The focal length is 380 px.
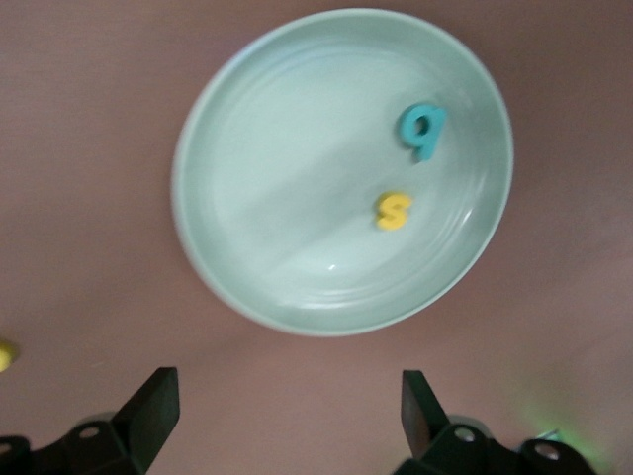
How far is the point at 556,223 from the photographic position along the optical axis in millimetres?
284

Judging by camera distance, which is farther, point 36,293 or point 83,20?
point 36,293

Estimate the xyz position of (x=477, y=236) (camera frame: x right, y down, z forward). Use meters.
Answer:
(0.105, -0.002, 0.253)

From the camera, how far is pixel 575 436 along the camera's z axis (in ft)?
1.414

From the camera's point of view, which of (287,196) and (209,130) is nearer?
(209,130)

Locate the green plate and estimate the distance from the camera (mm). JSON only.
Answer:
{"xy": [297, 197], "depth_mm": 240}

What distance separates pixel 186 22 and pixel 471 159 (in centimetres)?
17.8

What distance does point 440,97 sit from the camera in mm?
220

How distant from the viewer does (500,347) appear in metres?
0.340

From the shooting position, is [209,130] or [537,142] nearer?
[209,130]

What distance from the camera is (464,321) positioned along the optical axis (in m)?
0.318

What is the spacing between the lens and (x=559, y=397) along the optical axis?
391mm

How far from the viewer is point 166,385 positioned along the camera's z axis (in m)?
0.138

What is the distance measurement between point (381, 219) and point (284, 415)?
203 mm

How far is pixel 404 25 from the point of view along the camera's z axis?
18.6 centimetres

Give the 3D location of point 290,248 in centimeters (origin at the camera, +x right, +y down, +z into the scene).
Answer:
(-1.9, 0.7, 25.6)

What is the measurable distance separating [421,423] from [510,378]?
298mm

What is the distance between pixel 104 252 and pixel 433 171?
0.216 metres
